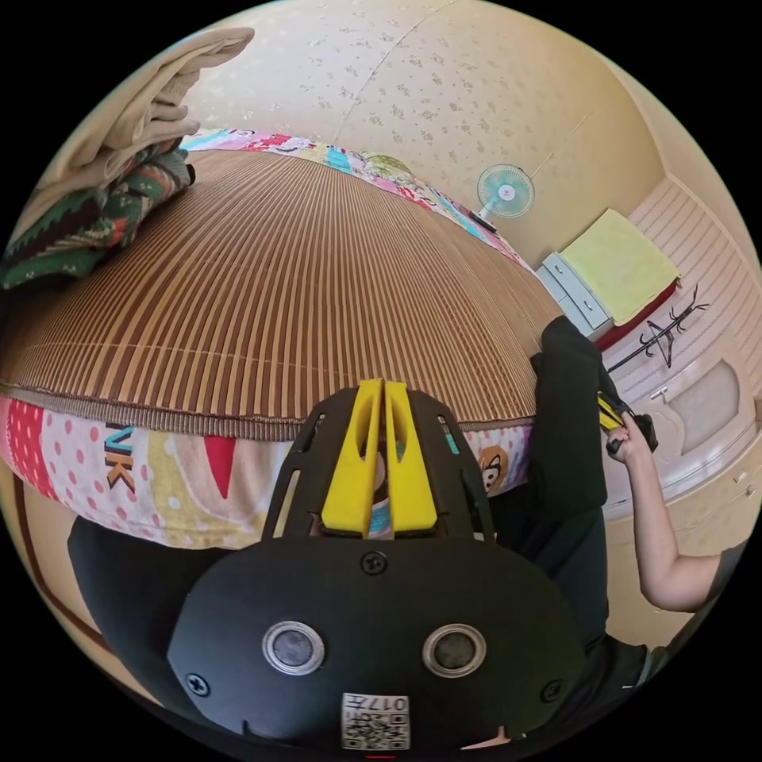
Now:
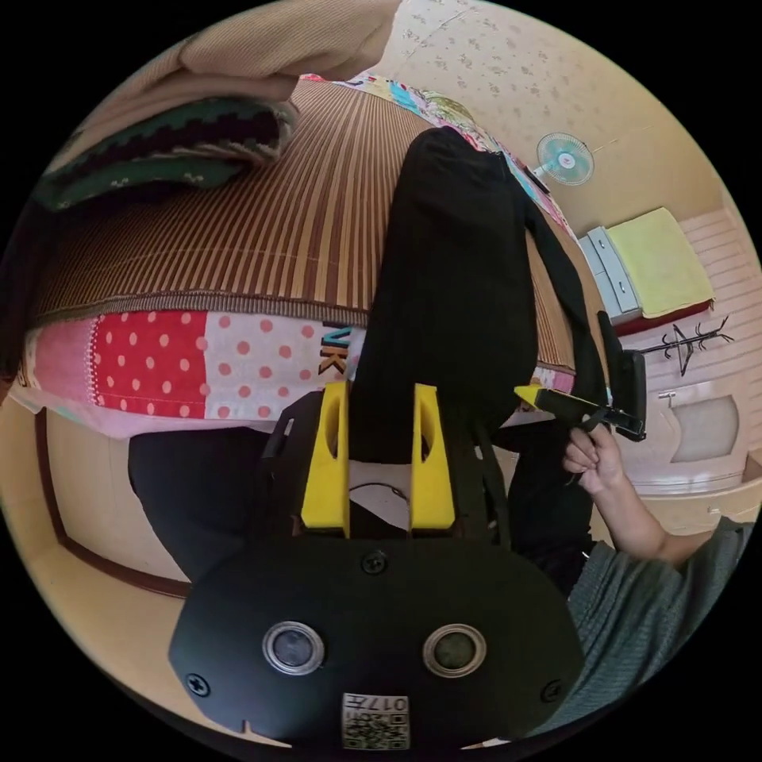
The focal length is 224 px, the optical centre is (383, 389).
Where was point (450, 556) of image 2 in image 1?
on the gripper
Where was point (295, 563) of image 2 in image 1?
on the gripper
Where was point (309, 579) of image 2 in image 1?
on the gripper
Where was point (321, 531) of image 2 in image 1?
on the gripper
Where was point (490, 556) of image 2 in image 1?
on the gripper
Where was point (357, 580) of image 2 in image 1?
on the gripper
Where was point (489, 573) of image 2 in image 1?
on the gripper
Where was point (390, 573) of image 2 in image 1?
on the gripper
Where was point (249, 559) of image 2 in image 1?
on the gripper
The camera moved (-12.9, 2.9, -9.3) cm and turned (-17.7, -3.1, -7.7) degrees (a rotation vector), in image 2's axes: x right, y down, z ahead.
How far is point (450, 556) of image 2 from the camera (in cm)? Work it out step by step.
Same point in image 1: it moves with the camera, so can't triangulate
Depth by eye ~ 4.7 cm
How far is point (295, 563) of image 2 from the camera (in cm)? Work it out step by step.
Same point in image 1: it moves with the camera, so can't triangulate
Depth by eye ~ 4.4 cm
